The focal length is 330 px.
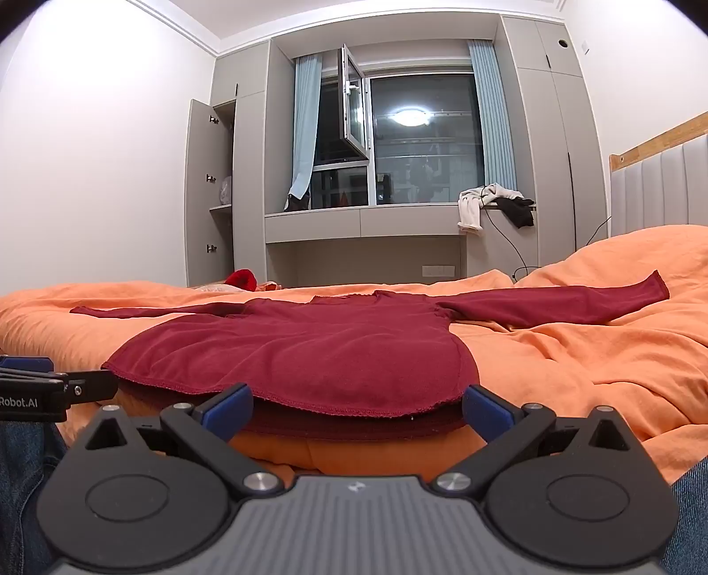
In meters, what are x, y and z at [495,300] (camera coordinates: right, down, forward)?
(0.237, -0.013, 0.532)

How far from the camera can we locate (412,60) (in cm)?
235.9

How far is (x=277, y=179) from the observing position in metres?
2.396

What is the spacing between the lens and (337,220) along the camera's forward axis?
84.37 inches

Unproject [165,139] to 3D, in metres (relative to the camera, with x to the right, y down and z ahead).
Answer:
(-1.395, -1.225, 1.847)

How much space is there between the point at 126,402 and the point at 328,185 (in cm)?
286.5

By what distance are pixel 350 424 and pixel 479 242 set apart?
6.323 feet

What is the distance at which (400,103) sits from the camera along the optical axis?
267.7 cm

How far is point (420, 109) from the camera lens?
8.744 feet

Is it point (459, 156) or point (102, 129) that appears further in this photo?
point (459, 156)

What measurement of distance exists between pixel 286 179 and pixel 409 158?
3.728 feet

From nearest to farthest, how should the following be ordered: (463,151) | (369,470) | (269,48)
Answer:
(369,470), (269,48), (463,151)

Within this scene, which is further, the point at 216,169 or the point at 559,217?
the point at 216,169

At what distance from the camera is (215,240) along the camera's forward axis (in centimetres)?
250.5

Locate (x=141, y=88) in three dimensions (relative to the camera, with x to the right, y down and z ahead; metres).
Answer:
(-1.490, -1.518, 1.500)

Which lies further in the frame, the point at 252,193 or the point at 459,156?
the point at 459,156

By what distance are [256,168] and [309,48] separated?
1334 mm

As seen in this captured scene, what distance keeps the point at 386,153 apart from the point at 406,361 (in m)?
2.921

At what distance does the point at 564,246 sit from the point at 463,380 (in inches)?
81.28

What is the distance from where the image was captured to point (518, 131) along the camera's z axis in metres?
1.970

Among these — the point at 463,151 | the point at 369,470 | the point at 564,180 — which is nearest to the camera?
the point at 369,470

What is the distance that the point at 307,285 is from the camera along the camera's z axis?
2.837 meters

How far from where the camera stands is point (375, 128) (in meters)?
2.774
